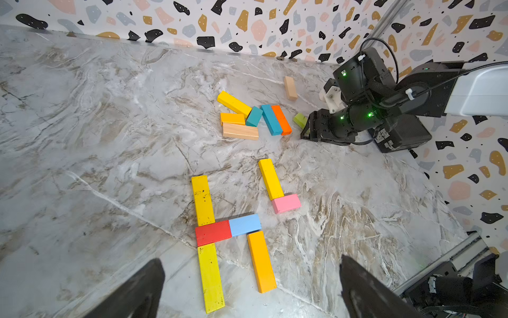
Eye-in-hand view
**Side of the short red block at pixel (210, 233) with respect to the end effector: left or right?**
Left.

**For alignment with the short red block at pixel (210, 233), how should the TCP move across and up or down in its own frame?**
Left by 7.0 cm / down by 15.1 cm.

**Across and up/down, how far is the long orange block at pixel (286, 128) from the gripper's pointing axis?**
Right by 9.8 cm / down by 4.7 cm.

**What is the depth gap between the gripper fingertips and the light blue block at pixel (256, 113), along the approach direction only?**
41.8 cm.

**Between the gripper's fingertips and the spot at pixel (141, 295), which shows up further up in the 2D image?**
The gripper's fingertips.

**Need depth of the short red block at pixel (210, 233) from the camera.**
31.1 cm.

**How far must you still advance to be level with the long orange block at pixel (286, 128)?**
41.1 cm.

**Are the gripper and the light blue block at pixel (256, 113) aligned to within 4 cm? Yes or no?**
Yes.

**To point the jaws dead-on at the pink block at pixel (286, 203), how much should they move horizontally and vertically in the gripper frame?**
Right by 7.7 cm / down by 15.3 cm.

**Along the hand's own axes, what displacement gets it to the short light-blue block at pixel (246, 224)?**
Left by 0.9 cm / down by 15.7 cm / forward by 19.0 cm.

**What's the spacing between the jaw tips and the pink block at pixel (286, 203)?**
29.7 cm.

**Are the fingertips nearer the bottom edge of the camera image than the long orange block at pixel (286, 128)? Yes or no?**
Yes.

